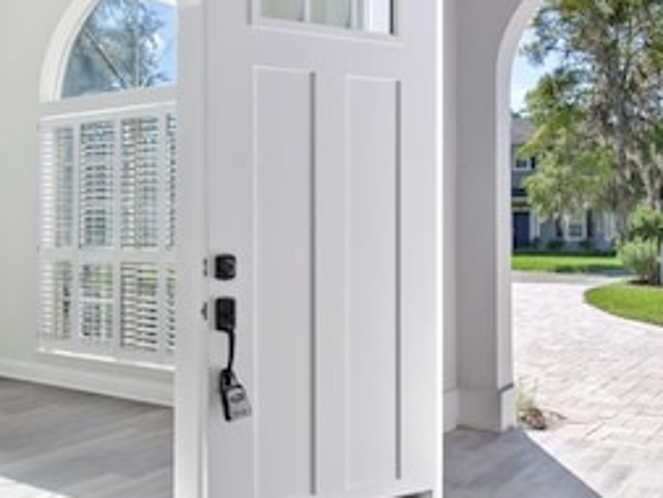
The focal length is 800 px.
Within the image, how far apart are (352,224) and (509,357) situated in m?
2.22

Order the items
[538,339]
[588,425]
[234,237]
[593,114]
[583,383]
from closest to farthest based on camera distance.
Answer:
[234,237], [588,425], [583,383], [538,339], [593,114]

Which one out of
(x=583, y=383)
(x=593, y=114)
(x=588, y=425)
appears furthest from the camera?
(x=593, y=114)

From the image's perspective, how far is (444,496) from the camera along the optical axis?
11.7 feet

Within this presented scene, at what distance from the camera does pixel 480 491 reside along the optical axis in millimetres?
3610

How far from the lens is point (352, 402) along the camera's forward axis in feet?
9.23

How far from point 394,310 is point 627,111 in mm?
6957

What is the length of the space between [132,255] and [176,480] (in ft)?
8.78

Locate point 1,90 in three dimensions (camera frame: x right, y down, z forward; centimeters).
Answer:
(-259, -124, 604)

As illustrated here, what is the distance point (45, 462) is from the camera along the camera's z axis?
3990mm

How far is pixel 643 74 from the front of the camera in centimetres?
870

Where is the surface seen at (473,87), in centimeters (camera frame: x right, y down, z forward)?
(79, -92, 452)

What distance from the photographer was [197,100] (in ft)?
9.67

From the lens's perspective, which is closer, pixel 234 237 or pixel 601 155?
pixel 234 237

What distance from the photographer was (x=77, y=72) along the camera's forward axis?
580cm

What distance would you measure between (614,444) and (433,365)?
184 cm

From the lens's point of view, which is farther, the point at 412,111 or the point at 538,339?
the point at 538,339

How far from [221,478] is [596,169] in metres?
7.66

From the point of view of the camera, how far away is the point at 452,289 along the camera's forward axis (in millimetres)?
4563

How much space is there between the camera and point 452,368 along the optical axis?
4.57m

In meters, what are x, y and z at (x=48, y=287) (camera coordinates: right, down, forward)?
(-2.13, 0.28, 5.89)

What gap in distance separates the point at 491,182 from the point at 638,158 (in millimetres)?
5208

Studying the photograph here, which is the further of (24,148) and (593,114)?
(593,114)
